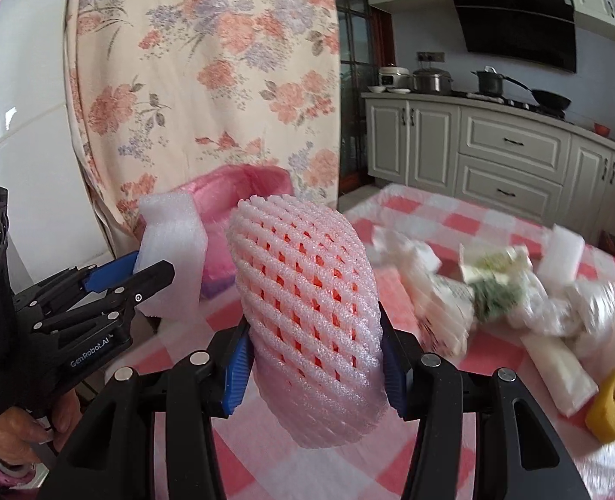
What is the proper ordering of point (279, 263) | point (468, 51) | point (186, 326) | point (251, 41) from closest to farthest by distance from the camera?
point (279, 263), point (186, 326), point (251, 41), point (468, 51)

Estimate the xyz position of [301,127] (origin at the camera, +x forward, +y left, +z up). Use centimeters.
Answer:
(65.1, 1.8, 32.5)

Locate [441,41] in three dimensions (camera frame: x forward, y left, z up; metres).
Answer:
(1.442, -1.087, 1.693)

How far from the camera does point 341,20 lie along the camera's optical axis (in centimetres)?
153.6

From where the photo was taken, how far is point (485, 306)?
18.5cm

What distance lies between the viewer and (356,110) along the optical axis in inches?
80.40

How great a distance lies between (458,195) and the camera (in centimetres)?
156.7

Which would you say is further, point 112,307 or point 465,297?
point 465,297

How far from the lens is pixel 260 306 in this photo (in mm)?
95

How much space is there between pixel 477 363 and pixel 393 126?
1886 mm

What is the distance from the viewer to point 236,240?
0.105m

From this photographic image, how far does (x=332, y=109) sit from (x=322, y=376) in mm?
747

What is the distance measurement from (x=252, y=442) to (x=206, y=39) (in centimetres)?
65.7

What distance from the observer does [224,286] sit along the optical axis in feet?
1.029

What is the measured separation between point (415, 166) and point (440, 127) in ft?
1.194

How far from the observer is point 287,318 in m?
0.091

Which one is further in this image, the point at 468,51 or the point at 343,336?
the point at 468,51

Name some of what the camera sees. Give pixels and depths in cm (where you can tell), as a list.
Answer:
- pink foam fruit net (306, 295)
- red-and-white checked table (268, 453): 14.9 cm
- trash bin (242, 184): 48.4 cm
- yellow sponge (612, 407)
- floral curtain (204, 67): 43.1 cm
